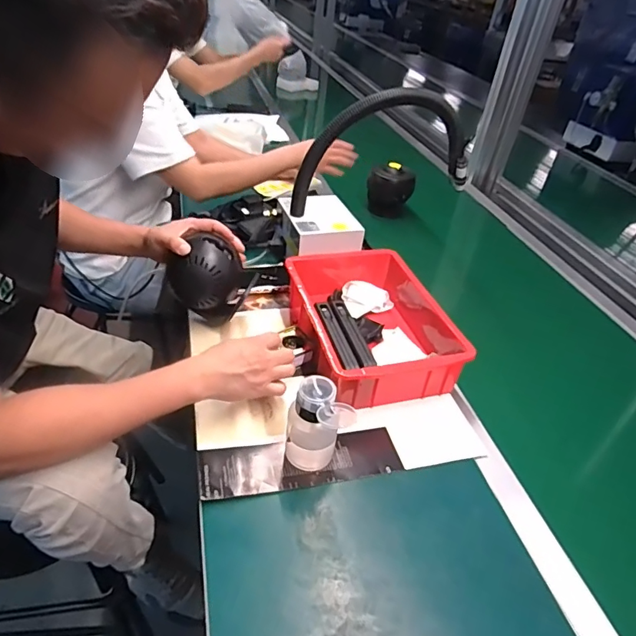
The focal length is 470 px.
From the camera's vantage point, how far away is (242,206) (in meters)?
1.03

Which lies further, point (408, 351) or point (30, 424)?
point (408, 351)

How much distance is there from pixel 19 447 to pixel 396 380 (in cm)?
43.9

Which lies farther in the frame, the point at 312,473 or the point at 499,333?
the point at 499,333

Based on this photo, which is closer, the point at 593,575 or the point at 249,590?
the point at 249,590

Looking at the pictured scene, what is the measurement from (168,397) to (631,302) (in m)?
0.95

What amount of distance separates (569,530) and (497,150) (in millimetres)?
984

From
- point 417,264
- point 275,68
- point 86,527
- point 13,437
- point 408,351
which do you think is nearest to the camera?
point 13,437

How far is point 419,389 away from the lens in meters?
0.67

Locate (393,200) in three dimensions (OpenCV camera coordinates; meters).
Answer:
(0.182, -0.284, 1.143)

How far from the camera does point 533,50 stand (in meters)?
1.11

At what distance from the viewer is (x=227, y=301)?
0.73m

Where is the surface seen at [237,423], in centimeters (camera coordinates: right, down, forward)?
(-10.6, 13.8, 61.6)

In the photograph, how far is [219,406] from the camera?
63.0cm

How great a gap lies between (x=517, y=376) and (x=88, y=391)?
1.19m

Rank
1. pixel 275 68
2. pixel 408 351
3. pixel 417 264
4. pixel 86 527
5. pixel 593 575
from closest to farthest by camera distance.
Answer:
1. pixel 86 527
2. pixel 408 351
3. pixel 593 575
4. pixel 417 264
5. pixel 275 68

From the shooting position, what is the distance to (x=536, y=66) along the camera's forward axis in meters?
1.14

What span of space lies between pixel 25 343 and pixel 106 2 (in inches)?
22.01

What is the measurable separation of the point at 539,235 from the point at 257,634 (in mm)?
1117

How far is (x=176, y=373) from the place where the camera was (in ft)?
1.80

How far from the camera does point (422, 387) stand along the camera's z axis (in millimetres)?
667

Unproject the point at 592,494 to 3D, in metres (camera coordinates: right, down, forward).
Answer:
(0.632, 0.407, 1.087)

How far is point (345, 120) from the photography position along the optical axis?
2.572 feet
